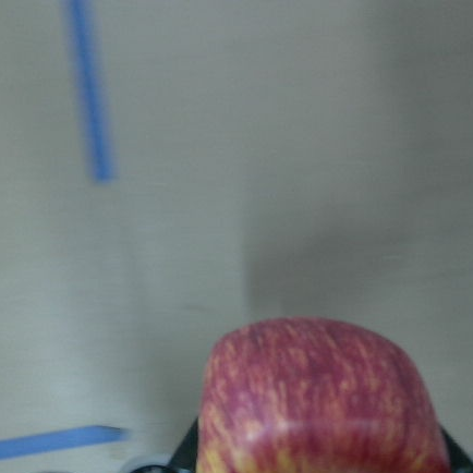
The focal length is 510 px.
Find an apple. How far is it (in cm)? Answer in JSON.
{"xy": [320, 431], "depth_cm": 10.4}
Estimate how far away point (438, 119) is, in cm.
23.8
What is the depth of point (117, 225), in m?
0.247
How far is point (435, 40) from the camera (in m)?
0.233
